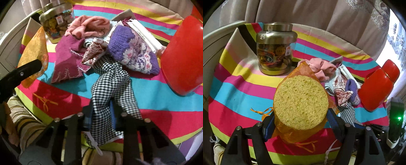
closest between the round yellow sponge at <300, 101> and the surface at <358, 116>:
round yellow sponge at <300, 101>
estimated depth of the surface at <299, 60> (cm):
36
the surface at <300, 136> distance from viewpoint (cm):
9
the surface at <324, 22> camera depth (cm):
37
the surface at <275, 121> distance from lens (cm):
9
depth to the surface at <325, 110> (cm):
10
